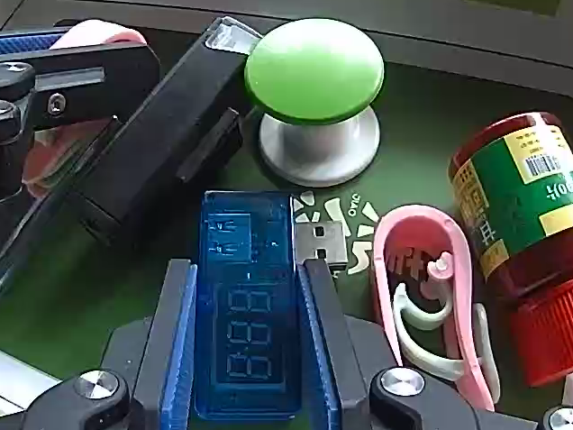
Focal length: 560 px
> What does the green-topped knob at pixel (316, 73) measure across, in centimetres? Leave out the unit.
2.6
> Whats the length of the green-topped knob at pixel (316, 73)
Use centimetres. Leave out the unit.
4.4
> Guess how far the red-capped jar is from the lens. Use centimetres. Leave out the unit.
9.7
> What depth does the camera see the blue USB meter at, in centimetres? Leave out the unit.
11.5
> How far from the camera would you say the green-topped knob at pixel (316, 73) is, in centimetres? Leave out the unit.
12.9
